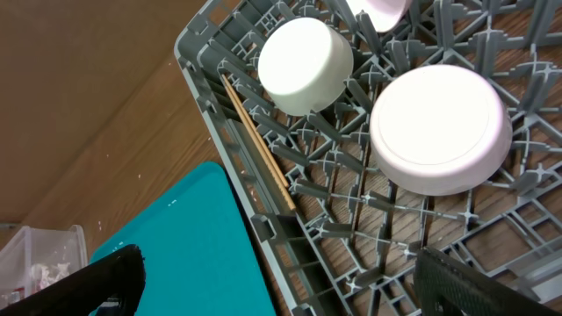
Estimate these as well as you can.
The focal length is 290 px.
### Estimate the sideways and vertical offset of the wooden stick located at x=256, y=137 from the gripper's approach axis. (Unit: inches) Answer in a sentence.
Shift 1.3 in left and 3.0 in down.

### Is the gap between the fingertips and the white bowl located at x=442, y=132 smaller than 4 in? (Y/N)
N

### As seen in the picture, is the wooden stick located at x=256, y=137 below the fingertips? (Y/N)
N.

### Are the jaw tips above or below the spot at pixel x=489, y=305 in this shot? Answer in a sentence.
The jaw tips appear above the spot at pixel x=489, y=305 in the shot.

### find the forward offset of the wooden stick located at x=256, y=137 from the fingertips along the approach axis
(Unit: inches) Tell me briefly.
Roughly 12.6 in.

